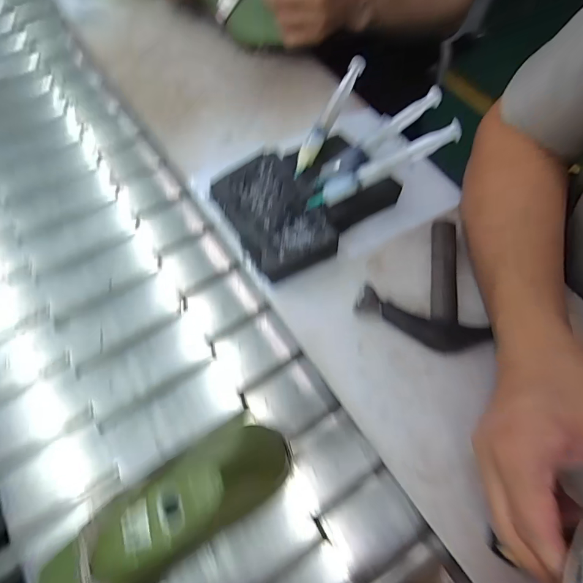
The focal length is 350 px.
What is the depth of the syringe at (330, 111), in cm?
35.6
